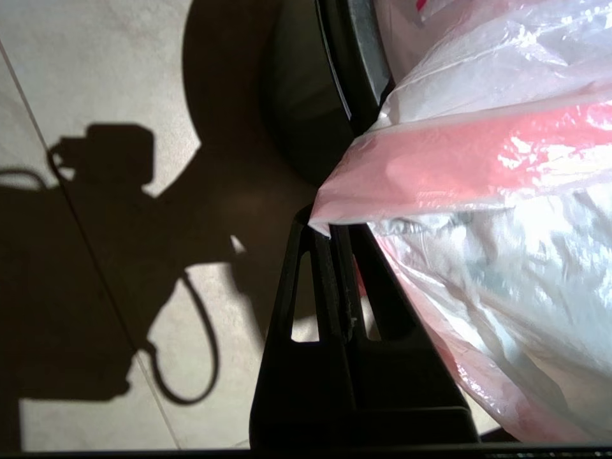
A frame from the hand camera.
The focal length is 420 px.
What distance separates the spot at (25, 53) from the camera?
319 mm
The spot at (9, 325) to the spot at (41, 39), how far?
235 mm
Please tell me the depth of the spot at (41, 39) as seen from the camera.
321 mm
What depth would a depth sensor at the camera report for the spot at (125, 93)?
343 mm
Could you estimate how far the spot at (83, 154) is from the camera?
341 mm
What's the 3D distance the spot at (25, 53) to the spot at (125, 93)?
78 mm
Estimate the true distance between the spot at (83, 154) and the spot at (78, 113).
34 mm
